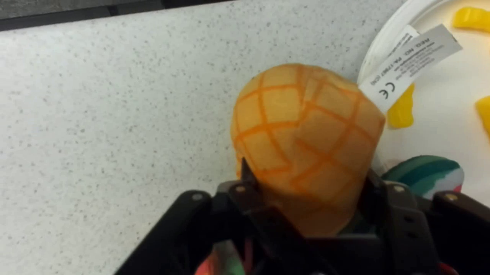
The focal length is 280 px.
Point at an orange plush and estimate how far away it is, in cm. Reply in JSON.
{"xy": [307, 121], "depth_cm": 13.1}
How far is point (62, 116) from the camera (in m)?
0.19
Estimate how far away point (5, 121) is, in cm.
18.8
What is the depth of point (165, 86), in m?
0.19
